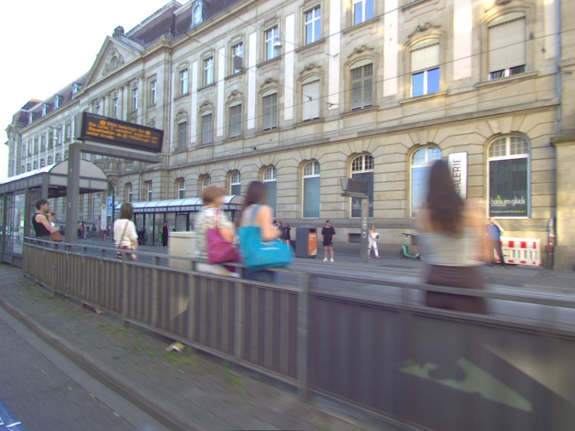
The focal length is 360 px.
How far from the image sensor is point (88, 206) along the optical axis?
39.9 m

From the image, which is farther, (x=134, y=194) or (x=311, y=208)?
(x=134, y=194)

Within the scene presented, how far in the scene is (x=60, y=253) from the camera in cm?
596

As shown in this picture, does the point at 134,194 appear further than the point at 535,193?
Yes

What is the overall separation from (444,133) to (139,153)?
14435mm

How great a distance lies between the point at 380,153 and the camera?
18821 millimetres

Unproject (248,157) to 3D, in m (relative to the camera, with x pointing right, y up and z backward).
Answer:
(-2.70, 3.94, -24.71)

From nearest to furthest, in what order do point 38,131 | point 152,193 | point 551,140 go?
point 551,140 → point 152,193 → point 38,131

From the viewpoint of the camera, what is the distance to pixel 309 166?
2225 cm

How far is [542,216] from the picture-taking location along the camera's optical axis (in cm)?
1457

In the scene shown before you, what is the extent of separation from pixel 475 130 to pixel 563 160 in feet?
11.3

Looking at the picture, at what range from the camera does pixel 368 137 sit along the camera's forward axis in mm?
19209

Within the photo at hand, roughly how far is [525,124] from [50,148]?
2246 inches

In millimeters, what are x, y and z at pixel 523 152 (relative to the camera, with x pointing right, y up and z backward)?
(9838, 2556, -15493)

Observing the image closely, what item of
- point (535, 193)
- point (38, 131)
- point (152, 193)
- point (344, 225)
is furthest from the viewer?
point (38, 131)

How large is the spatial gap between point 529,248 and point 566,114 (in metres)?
4.98

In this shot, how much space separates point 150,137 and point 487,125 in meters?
14.5

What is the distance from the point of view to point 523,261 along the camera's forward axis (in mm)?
14403

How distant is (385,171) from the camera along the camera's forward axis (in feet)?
61.1

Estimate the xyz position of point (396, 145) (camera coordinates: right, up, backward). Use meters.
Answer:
(5.47, 3.42, -18.32)

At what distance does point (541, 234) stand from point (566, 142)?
342cm

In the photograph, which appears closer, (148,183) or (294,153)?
(294,153)

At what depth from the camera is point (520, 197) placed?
1546cm
